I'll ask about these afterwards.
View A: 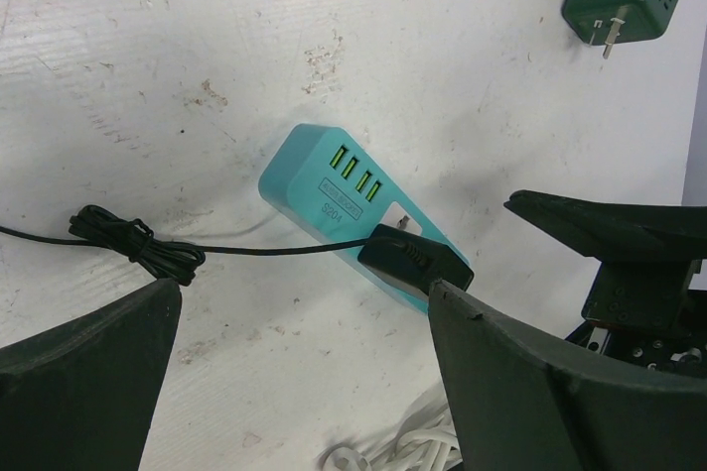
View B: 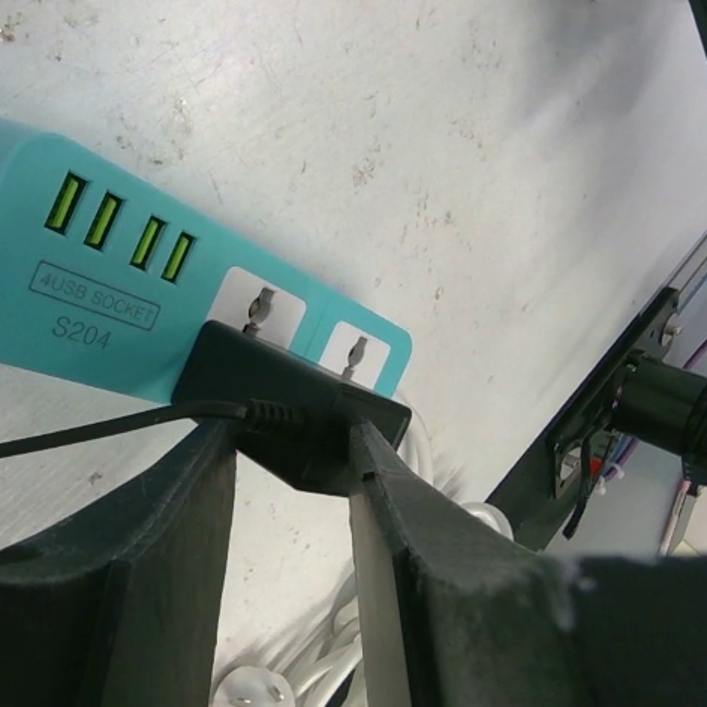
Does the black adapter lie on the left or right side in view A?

right

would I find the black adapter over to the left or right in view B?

left

